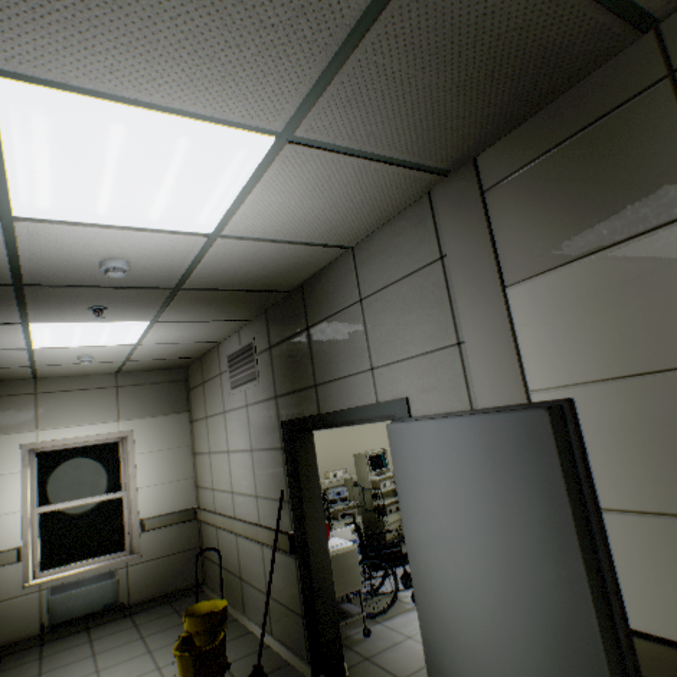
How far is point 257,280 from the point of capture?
144 inches

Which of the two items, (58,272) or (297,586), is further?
(297,586)

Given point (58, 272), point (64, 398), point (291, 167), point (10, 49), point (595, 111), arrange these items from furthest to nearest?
point (64, 398) > point (58, 272) > point (291, 167) > point (595, 111) > point (10, 49)

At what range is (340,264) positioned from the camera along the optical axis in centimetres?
343

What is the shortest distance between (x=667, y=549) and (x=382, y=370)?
1.73 meters

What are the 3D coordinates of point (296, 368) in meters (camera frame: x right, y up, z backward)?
(-0.38, -0.26, -4.10)

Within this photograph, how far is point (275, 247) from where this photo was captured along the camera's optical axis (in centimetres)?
304

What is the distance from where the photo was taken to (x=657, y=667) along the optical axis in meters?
1.66

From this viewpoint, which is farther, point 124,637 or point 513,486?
point 124,637

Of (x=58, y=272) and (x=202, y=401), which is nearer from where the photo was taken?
(x=58, y=272)

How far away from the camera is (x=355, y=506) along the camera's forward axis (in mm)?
7698

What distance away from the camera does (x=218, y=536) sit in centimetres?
622

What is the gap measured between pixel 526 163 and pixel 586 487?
1409mm

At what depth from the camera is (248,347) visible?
16.5 feet

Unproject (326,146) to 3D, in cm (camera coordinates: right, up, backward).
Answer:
(-5, 86, -203)

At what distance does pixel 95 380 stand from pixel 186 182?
555 cm

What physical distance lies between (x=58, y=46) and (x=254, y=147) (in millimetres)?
765

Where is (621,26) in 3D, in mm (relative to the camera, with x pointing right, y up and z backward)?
(982, 1083, -1568)

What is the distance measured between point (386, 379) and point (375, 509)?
228 inches

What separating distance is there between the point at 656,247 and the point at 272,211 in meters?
1.79

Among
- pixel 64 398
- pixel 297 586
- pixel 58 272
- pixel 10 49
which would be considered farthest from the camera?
pixel 64 398

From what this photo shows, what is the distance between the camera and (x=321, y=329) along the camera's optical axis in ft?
12.1

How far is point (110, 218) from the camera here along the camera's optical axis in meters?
2.35
